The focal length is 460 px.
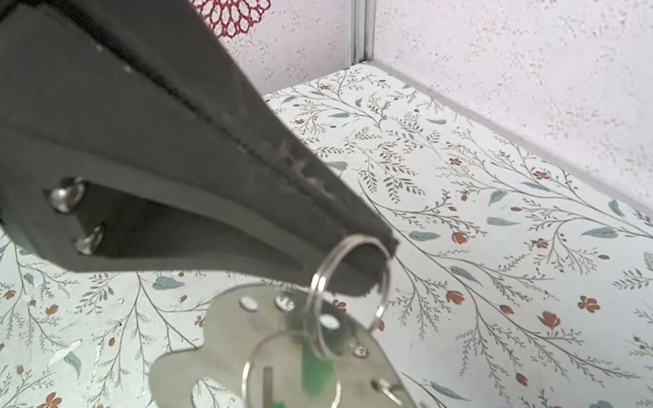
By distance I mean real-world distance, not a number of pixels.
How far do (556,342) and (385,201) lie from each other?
0.206 metres

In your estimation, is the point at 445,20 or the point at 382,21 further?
the point at 382,21

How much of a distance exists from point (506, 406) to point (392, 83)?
1.645 ft

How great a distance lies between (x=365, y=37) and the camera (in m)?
0.847

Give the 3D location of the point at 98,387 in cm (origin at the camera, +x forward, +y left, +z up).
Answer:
(36.4, 18.8, -14.0)

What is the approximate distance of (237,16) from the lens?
2.334 feet

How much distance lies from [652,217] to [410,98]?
0.325m

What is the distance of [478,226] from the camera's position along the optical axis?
0.498 m

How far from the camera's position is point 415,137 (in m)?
0.628

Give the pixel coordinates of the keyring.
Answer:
(314, 310)

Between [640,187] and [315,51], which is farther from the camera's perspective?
[315,51]

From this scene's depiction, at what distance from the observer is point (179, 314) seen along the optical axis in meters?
0.417

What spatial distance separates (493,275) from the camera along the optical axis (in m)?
0.451

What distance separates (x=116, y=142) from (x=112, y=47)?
0.018 m

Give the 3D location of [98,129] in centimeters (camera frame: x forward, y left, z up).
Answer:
(6.8, 3.6, 1.1)

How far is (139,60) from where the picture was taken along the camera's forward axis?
0.250ft

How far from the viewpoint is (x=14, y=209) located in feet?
0.278

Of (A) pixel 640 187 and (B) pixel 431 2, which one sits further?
(B) pixel 431 2
